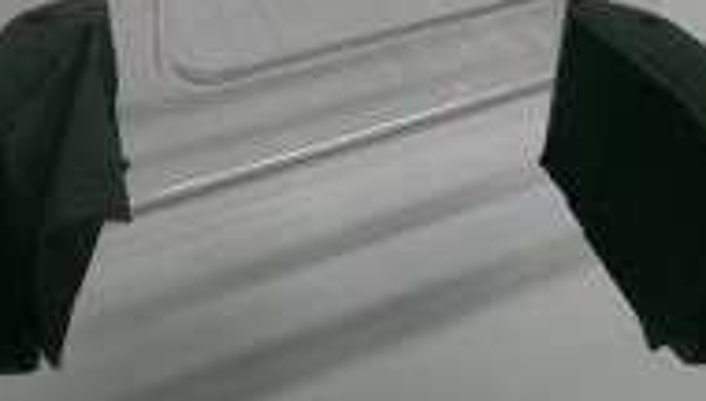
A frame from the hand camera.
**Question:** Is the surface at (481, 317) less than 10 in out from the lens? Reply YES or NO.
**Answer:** YES

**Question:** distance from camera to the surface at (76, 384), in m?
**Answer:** Roughly 0.14 m from the viewpoint.

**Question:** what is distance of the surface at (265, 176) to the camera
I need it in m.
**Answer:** Somewhere near 0.17 m.

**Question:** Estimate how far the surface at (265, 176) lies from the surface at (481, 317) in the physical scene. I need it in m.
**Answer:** My estimate is 0.05 m.

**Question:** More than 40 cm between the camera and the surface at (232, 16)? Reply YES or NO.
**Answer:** NO

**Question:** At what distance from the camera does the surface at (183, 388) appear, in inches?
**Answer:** I'd say 6 in.

